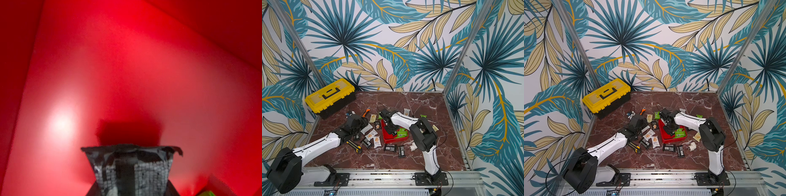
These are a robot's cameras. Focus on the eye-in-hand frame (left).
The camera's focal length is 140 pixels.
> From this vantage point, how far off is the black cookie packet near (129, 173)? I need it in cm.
7.4 cm
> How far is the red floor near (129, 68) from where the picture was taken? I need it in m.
0.078 m
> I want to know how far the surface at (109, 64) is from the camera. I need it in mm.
76 mm
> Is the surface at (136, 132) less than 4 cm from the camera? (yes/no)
no
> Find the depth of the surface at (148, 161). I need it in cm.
7.3 cm
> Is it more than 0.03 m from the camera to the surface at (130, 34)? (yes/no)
yes
